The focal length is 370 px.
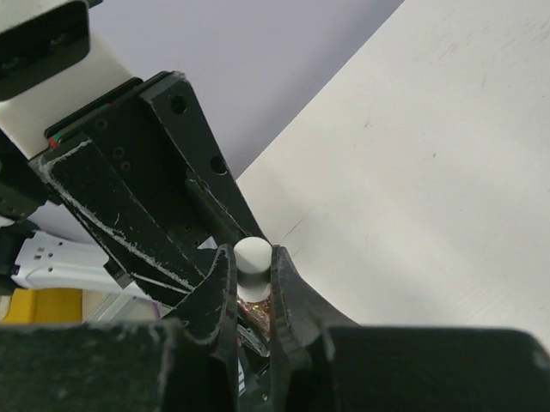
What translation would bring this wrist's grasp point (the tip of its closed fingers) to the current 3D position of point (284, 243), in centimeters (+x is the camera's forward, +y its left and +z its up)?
(43.2, -2.0, -3.9)

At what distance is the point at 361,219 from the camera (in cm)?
51.2

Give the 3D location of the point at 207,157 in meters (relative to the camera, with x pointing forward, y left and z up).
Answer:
(0.171, 0.031, 0.022)

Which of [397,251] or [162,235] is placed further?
[397,251]

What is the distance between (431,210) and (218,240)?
335 millimetres

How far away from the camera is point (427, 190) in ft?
1.535

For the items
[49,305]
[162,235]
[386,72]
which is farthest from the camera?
[49,305]

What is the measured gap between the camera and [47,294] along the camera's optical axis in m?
2.449

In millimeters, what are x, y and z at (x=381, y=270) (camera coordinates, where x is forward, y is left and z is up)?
(457, -130, -79)

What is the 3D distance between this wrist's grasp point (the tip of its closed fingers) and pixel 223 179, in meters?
0.044

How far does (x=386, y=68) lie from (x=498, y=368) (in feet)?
2.149

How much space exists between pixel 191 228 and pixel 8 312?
9.840ft

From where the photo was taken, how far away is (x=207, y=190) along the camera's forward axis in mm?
170

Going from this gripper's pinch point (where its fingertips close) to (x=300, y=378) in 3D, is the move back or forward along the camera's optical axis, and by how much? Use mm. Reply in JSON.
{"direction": "back", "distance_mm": 108}

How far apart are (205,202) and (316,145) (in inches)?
19.34

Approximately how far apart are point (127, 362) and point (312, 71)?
2.477 ft

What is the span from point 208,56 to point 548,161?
518mm

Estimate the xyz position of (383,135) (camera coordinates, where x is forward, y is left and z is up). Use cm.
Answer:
(55.6, -16.0, 10.5)

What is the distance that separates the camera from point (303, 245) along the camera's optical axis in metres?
0.555

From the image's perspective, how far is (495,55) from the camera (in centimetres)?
49.7

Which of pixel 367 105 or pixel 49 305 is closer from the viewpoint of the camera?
pixel 367 105

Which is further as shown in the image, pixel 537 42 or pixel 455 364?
pixel 537 42

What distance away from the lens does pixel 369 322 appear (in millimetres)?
437

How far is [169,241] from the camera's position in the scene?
0.521 feet

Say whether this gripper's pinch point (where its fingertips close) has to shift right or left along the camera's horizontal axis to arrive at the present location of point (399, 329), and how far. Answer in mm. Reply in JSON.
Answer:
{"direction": "right", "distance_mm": 18}

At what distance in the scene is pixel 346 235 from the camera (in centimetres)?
51.3

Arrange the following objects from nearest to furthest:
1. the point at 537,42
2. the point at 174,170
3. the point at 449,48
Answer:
1. the point at 174,170
2. the point at 537,42
3. the point at 449,48
